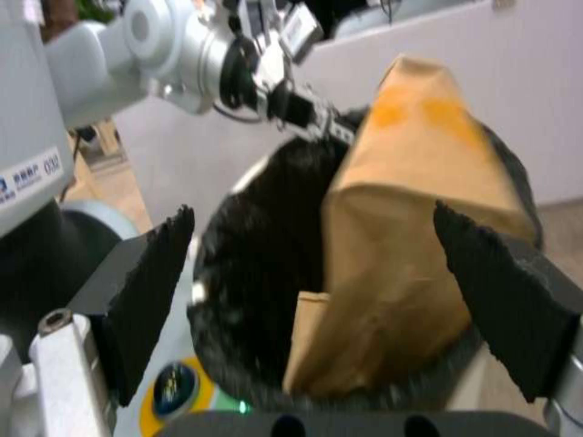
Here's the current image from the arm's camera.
The spot at pixel [195, 172] — depth? I need it in millimetres. Return JSON.
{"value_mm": 746}
Depth to the spot at pixel [55, 359], please. I need it in millimetres. Return JSON.
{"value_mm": 63}
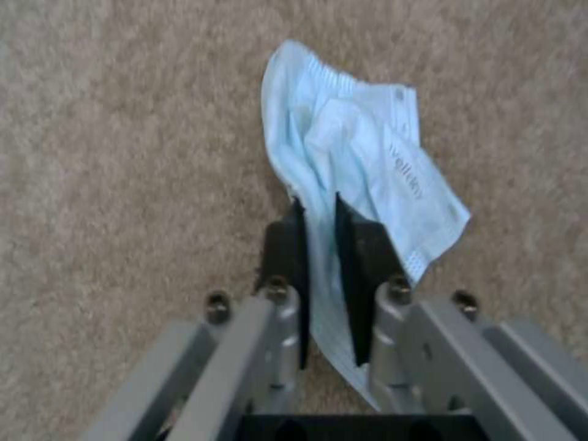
The spot at pixel [234, 41] — depth? I need it in millimetres. Return JSON.
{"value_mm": 172}
Depth to the spot at pixel [400, 48], please. I need it in millimetres. Return JSON.
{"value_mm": 175}
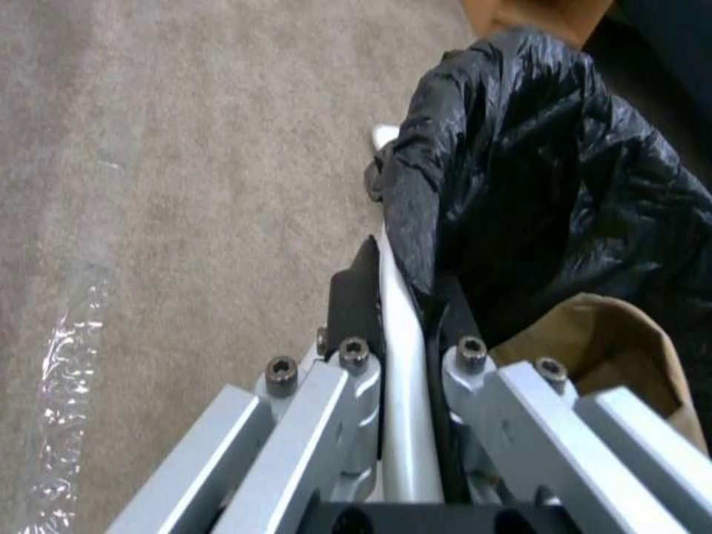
The spot at pixel [41, 179] — depth? I need it in millimetres. Return JSON.
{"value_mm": 476}
Depth to the spot at pixel [80, 429], please. I need it in millimetres. Return JSON.
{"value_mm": 377}
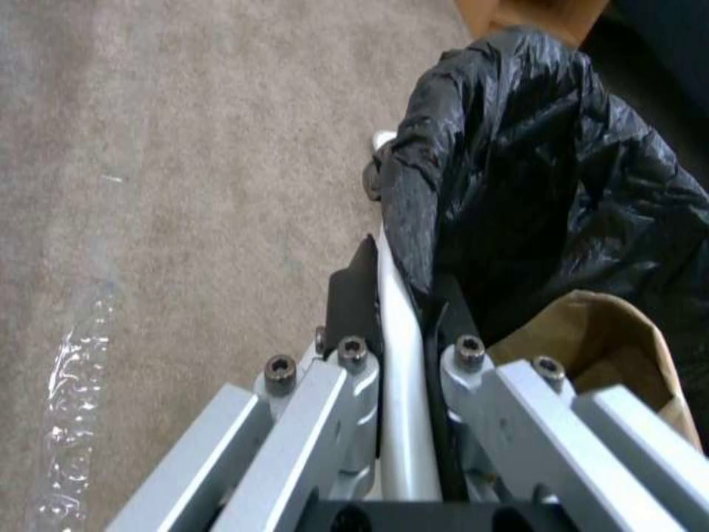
The spot at pixel [102, 335] — depth? I need it in millimetres. Return JSON.
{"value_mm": 423}
Depth to the spot at pixel [42, 346], please. I need it in millimetres. Return JSON.
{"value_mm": 400}
